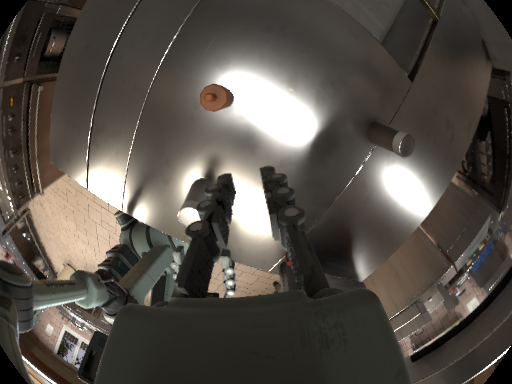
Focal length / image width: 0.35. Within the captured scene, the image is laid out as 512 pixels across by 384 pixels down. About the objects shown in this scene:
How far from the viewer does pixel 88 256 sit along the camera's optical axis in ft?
5.807

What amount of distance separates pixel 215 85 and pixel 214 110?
2.4cm

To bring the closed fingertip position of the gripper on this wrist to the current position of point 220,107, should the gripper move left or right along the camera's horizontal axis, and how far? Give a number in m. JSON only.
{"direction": "left", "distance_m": 0.026}

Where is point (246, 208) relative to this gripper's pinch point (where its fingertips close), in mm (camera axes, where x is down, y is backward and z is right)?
(28, -142, -8)

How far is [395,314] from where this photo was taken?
963 millimetres

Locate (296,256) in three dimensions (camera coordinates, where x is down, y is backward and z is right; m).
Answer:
(0.026, -0.069, 0.017)

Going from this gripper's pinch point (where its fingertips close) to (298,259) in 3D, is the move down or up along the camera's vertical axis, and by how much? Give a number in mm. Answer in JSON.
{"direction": "down", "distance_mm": 28}

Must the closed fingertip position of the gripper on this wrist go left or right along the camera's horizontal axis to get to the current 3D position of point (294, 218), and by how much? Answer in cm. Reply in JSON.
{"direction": "right", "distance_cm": 2.7}

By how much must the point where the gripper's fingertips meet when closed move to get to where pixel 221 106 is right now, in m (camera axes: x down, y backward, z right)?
(-0.078, -0.002, -0.025)

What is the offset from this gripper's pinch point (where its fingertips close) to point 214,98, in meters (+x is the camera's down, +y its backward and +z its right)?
(-0.078, 0.015, -0.028)

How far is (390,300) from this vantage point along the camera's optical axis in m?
1.096

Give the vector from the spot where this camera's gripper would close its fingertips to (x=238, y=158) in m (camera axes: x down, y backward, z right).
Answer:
(-0.046, -0.100, -0.018)

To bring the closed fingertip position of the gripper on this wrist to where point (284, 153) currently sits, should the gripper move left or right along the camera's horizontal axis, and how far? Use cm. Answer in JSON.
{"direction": "right", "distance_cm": 4.7}

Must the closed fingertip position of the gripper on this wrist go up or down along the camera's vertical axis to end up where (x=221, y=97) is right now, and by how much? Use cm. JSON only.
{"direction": "up", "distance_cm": 8.6}

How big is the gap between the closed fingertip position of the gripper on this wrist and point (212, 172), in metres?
0.126

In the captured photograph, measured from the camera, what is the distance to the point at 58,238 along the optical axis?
1.628 m

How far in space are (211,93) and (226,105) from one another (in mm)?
34

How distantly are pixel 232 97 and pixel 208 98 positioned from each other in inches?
2.81

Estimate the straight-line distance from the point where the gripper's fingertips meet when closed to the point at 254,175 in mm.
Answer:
116

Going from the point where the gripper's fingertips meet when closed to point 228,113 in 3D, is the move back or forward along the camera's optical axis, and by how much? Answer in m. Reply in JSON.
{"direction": "forward", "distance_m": 0.069}
